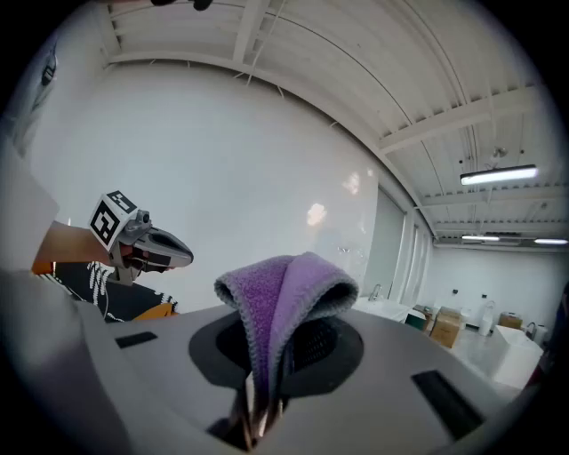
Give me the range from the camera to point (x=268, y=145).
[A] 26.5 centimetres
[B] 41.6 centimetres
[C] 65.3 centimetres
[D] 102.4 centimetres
D
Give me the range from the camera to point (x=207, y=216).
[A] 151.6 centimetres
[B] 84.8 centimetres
B
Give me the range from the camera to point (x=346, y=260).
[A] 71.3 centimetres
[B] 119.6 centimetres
A
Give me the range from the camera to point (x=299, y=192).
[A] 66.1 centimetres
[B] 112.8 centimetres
B
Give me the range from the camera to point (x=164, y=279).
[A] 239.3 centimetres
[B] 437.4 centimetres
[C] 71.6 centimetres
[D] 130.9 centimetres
C
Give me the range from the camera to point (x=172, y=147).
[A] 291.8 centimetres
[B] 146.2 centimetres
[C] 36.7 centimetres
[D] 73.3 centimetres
D
